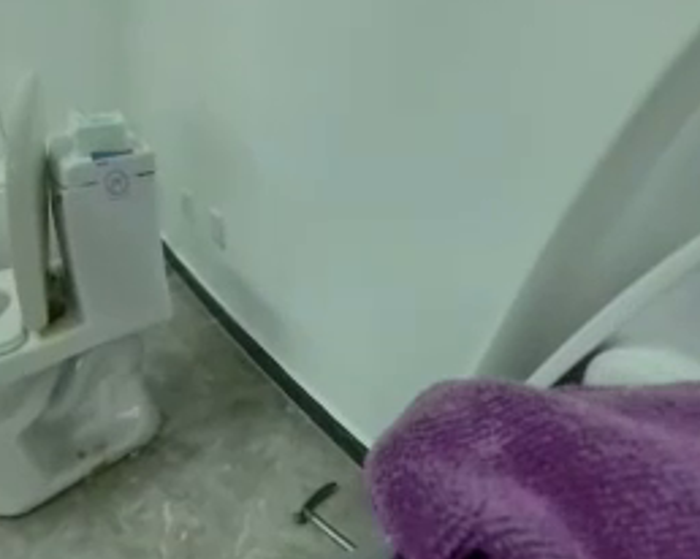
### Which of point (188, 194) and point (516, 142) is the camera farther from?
point (188, 194)

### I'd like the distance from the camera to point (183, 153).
about 142.8 cm

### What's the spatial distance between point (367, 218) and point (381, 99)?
about 19.5 cm

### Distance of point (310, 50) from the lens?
about 75.7 cm

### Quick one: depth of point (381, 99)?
about 63.2 cm

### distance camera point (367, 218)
about 71.8 cm

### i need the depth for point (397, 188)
about 64.4 cm

